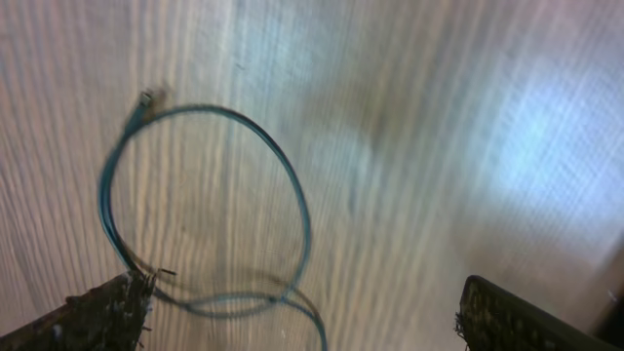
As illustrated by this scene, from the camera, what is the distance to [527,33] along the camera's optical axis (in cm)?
17.5

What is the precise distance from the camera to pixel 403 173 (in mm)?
214

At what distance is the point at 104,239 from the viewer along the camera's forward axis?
0.895 ft

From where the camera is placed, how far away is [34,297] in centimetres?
31.4

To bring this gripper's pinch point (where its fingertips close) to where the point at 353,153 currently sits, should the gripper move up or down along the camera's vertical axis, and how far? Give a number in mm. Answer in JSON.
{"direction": "up", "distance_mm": 49}

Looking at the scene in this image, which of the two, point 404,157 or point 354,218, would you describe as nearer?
point 404,157

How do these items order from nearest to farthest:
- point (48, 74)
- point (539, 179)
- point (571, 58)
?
1. point (571, 58)
2. point (539, 179)
3. point (48, 74)

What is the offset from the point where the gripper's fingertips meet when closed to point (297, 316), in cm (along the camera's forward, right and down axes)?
(17.9, -1.0, 8.9)

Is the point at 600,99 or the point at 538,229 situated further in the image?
the point at 538,229

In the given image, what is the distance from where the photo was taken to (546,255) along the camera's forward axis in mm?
222

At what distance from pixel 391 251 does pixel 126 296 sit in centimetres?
19.0

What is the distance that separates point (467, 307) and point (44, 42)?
291mm

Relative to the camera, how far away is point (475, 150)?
0.20m

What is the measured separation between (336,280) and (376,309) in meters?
0.04

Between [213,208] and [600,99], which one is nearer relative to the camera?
[600,99]

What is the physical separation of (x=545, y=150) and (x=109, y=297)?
0.770 feet

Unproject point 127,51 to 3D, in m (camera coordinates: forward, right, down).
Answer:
(0.210, -0.122, -0.082)

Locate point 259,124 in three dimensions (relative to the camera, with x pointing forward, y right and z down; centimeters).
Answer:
(21.6, -3.4, -3.4)

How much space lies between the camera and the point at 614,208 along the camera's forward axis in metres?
0.20

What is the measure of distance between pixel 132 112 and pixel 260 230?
5.01 inches

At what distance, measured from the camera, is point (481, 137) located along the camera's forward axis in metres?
0.20

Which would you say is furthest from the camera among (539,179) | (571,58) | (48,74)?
(48,74)

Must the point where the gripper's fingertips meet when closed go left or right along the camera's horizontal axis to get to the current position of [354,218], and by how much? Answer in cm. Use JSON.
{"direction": "right", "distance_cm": 3.3}

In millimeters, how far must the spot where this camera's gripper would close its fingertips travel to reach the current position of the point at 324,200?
136

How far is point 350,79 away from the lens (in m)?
0.20

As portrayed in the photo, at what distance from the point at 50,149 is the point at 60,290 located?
0.15m

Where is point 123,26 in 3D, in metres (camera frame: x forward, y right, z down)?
(0.205, -0.121, -0.096)
